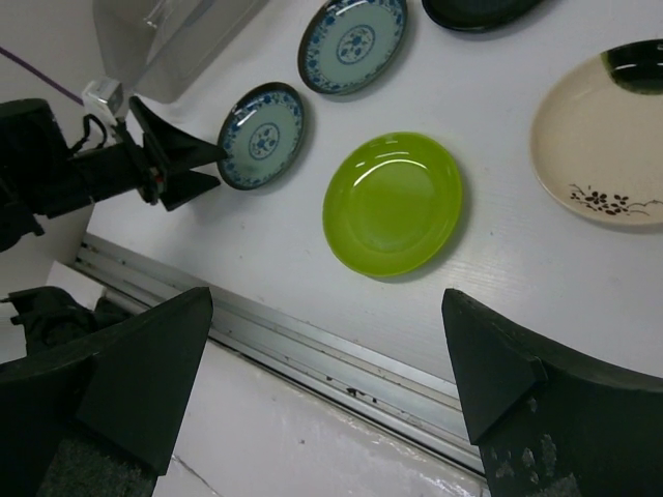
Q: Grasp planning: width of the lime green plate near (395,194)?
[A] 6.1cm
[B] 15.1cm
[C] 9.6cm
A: [B]
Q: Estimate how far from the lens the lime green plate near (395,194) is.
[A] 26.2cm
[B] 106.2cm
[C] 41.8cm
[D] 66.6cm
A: [C]
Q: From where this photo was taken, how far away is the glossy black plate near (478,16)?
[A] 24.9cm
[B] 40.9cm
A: [B]
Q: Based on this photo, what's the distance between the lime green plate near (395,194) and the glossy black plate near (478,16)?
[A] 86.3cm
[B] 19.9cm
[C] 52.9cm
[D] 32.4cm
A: [B]
